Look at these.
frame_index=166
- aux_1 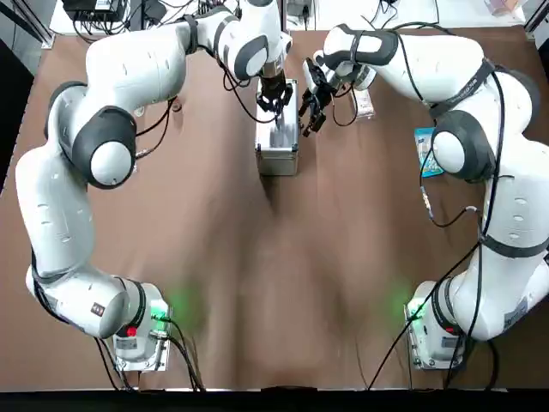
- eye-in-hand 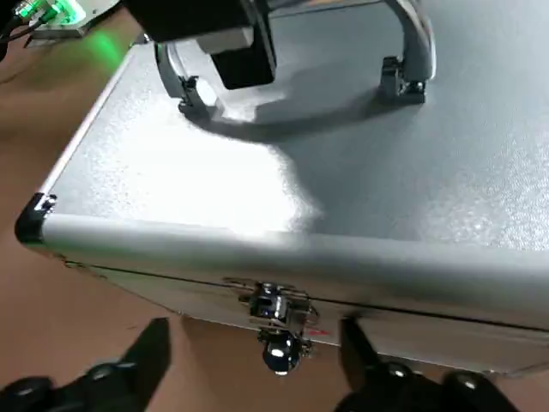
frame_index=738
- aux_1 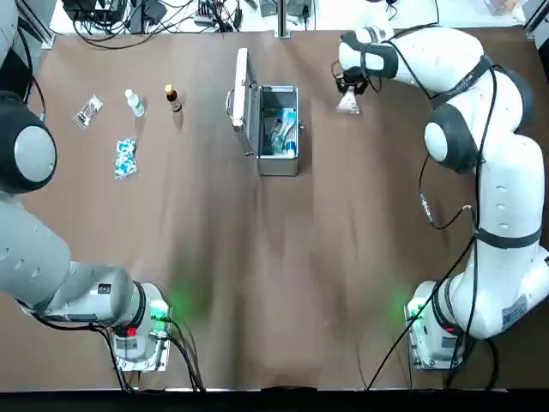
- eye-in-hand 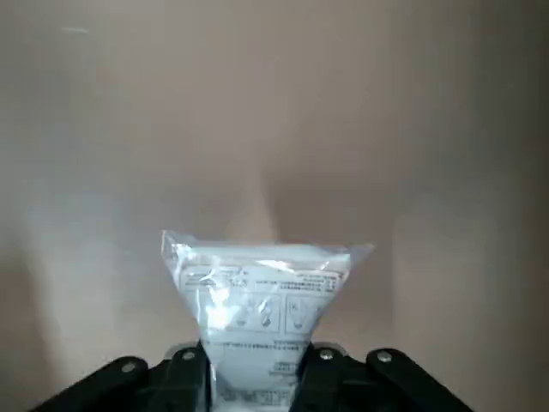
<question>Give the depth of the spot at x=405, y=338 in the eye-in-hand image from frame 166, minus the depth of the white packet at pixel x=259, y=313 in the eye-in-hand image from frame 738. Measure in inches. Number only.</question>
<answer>2.3</answer>
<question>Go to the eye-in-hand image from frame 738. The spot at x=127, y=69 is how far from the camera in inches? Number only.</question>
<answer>7.6</answer>
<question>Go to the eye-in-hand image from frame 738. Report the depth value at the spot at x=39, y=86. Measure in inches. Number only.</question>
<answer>7.7</answer>
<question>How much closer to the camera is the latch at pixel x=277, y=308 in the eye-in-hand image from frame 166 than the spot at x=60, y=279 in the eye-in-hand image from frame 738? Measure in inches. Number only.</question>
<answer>3.6</answer>
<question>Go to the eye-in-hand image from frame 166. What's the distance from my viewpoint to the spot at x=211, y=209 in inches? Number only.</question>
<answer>5.1</answer>
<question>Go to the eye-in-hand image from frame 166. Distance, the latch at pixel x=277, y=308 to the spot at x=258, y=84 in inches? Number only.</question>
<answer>3.4</answer>
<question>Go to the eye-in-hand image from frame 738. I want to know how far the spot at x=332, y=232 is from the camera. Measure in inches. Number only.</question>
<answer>8.1</answer>
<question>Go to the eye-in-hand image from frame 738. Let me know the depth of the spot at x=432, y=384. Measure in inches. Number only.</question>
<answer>3.7</answer>
